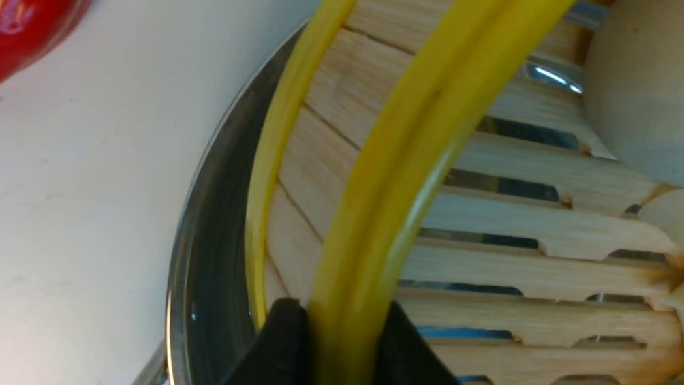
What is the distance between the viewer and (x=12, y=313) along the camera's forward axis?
9.79 inches

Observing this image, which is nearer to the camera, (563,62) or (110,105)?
(563,62)

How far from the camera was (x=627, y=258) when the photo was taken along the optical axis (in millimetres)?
167

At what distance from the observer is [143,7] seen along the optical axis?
9.93 inches

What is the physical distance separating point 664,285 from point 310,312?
0.119 meters

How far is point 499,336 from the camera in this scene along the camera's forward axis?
0.161 meters

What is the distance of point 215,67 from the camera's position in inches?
10.39

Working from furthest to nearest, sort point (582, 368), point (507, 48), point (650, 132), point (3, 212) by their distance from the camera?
point (3, 212) → point (582, 368) → point (650, 132) → point (507, 48)

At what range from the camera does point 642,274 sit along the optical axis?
0.171m

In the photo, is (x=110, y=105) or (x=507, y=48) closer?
(x=507, y=48)

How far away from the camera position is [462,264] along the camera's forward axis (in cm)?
14.7

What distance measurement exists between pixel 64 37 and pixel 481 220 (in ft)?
0.563

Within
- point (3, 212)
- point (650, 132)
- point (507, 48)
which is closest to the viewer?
point (507, 48)

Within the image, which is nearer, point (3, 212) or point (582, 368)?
point (582, 368)

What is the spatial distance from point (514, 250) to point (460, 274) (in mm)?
16

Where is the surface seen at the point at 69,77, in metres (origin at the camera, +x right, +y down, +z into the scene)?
(-0.110, -0.047, 0.246)

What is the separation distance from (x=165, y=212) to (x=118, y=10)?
0.086 metres

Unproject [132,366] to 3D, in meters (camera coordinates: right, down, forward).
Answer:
(-0.091, 0.076, 0.266)

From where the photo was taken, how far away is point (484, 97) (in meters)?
0.083

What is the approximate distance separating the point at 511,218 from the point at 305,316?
0.215 feet

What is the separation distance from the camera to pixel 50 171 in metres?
0.248

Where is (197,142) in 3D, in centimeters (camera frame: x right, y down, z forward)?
(-6.2, -2.2, 26.5)
